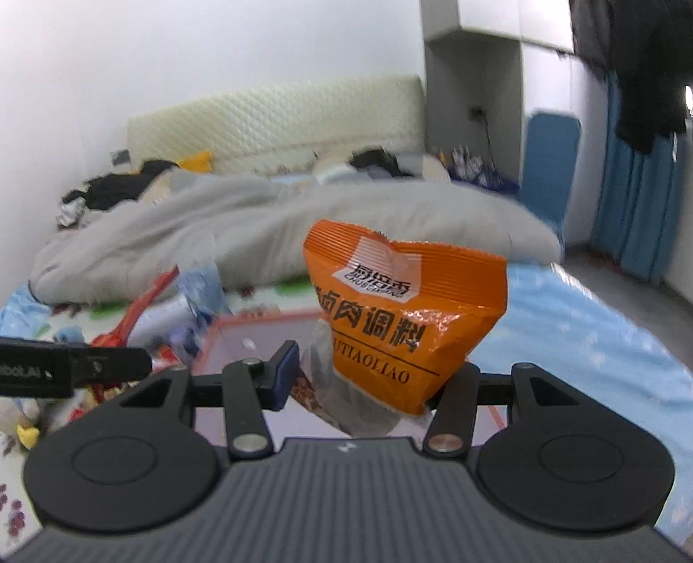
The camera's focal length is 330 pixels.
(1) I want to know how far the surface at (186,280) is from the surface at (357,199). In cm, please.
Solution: Straight line: 46.6 cm.
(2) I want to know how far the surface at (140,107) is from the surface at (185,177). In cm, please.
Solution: Straight line: 115.8 cm.
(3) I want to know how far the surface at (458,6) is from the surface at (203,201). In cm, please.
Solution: Straight line: 140.7 cm.
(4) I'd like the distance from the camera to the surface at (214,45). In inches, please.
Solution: 58.5 in from the camera.
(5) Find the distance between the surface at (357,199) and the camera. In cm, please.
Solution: Roughly 84.7 cm.
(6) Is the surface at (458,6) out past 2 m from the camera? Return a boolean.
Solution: false
